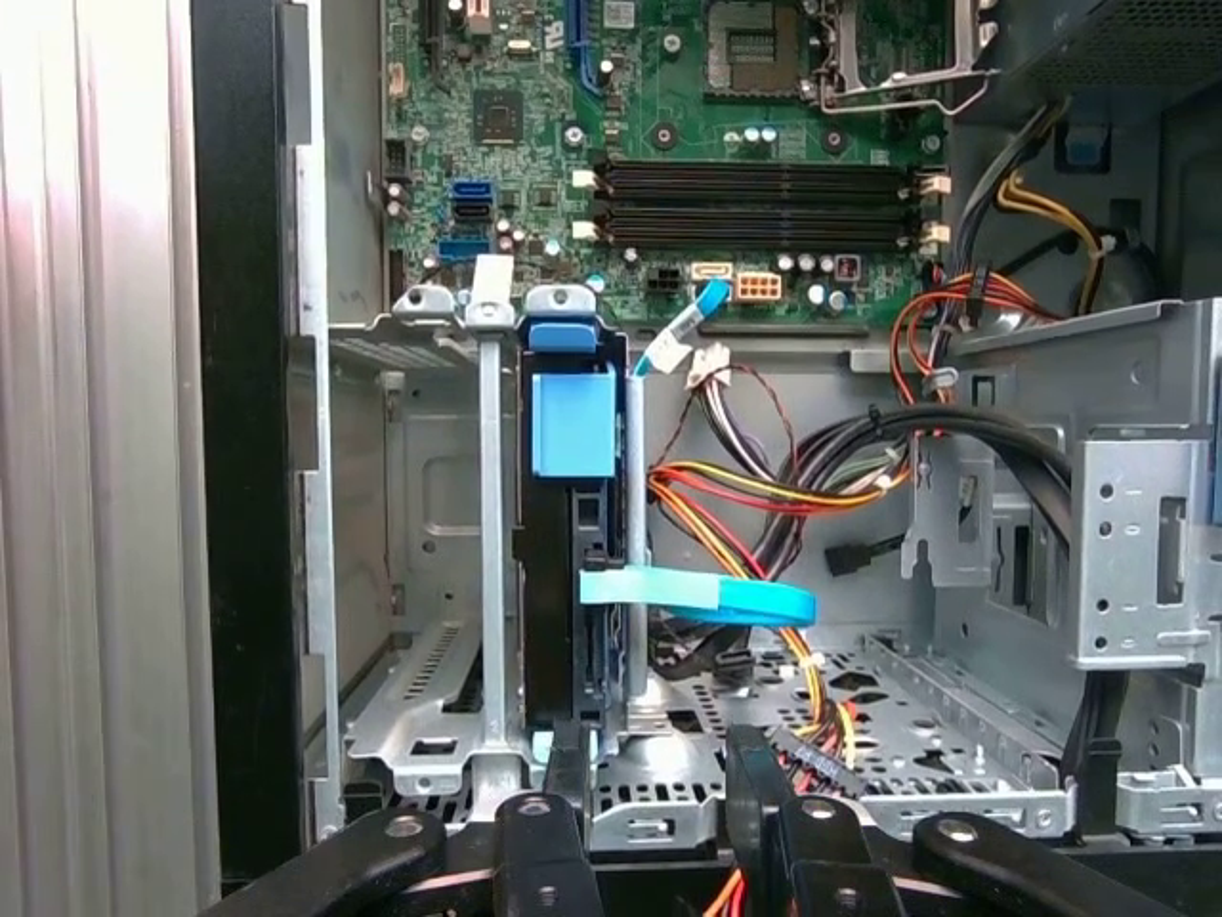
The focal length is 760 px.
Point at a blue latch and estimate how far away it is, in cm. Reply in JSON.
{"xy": [701, 597], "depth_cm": 18.1}
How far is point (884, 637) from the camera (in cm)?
35.9
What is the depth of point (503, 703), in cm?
19.8
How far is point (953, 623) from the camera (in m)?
0.327
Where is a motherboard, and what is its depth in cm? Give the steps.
Location: (642, 148)
Opposite edges: (384, 167), (940, 167)
Span in the image = 940 - 384 = 556 px
True span ≈ 23.5 cm
Depth = focal length * true span / span in the image = 760 * 23.5 / 556 = 32.1 cm
